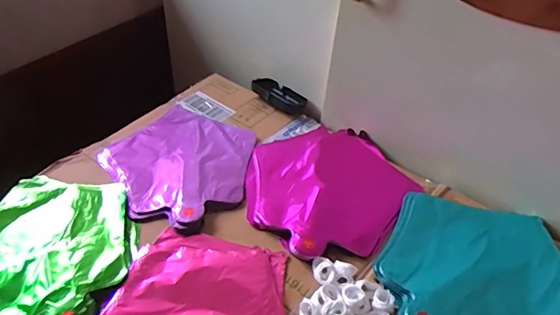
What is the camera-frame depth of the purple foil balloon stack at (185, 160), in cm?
70.5
